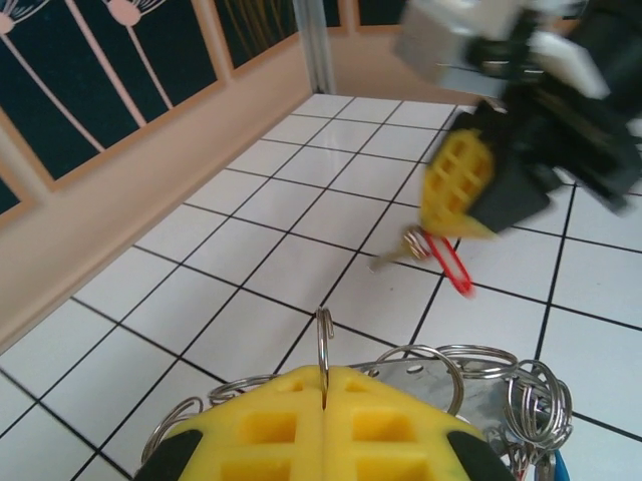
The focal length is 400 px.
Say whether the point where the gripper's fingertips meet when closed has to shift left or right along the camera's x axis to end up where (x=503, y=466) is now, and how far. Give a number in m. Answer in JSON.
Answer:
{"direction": "right", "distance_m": 0.025}

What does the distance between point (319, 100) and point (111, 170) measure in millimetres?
431

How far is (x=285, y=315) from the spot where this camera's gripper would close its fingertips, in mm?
323

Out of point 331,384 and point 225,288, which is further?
point 225,288

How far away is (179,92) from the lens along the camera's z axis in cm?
60.5

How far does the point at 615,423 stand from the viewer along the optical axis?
0.287m

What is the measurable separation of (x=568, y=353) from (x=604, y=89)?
237 mm

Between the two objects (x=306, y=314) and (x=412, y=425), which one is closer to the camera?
(x=412, y=425)

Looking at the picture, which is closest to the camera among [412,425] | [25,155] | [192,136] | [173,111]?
[412,425]

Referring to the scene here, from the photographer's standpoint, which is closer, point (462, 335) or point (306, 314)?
point (462, 335)

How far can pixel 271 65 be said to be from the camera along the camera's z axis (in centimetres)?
76.4

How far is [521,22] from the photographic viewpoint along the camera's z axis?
0.142 meters

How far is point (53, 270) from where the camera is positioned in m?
0.506

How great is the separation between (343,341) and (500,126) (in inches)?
9.68

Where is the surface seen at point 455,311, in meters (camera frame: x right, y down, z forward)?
(0.132, 0.066, 0.381)

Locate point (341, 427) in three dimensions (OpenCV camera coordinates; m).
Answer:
(0.004, 0.031, 0.065)

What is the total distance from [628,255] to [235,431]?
46.2cm

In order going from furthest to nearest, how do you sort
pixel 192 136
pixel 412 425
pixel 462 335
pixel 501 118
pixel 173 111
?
pixel 192 136 > pixel 173 111 > pixel 462 335 > pixel 501 118 > pixel 412 425

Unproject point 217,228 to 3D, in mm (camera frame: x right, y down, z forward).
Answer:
(-139, -19, 541)

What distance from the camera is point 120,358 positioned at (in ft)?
1.332

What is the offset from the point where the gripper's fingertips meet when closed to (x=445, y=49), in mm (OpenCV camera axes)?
(47, -107, 55)

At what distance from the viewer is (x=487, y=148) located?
0.201 meters

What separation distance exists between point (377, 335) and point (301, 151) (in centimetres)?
38.2

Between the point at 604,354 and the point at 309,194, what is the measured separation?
0.382m

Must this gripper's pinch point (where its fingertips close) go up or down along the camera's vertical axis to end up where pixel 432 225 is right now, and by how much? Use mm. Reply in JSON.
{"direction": "up", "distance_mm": 44}

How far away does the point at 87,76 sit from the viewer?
19.28 inches

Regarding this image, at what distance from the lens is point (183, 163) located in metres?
0.642
